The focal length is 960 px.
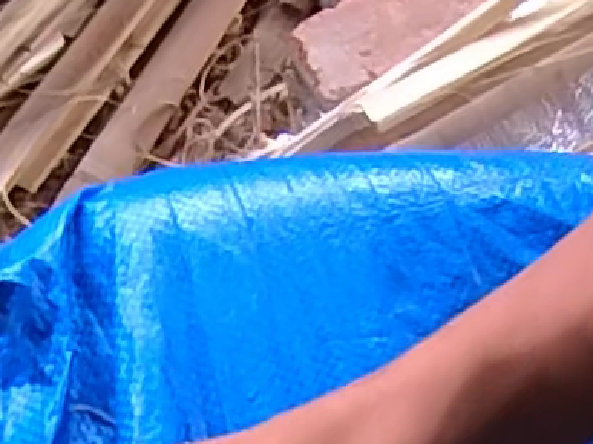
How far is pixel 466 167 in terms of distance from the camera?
1.535 feet

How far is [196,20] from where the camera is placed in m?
0.66

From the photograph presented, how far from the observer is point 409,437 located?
0.24 metres

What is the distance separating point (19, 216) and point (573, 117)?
1.184 feet

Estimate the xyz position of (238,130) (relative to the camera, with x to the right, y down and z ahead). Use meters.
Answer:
(-0.038, -0.062, 0.645)

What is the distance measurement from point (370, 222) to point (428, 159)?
57mm

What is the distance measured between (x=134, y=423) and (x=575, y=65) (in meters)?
0.34

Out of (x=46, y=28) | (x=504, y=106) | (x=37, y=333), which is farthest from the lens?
(x=46, y=28)

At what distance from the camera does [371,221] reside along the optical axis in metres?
0.44

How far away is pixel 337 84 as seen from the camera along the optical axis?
0.61 m

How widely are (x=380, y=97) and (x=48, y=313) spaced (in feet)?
0.84

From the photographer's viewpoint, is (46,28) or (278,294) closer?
(278,294)

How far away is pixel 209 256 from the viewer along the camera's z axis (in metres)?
0.43

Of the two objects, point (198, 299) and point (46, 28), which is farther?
point (46, 28)

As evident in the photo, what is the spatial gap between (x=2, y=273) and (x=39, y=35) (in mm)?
253

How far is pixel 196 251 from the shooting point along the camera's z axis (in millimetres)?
433

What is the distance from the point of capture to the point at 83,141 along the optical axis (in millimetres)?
648

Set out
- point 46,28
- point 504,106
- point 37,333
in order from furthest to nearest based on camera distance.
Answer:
point 46,28, point 504,106, point 37,333

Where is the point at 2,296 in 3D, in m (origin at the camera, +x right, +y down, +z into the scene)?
(-0.125, 0.031, 0.426)

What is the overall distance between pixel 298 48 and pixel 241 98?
53 mm

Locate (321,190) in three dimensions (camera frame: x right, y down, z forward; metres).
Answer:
(0.012, -0.015, 0.457)

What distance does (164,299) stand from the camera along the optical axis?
419 mm

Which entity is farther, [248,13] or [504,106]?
[248,13]
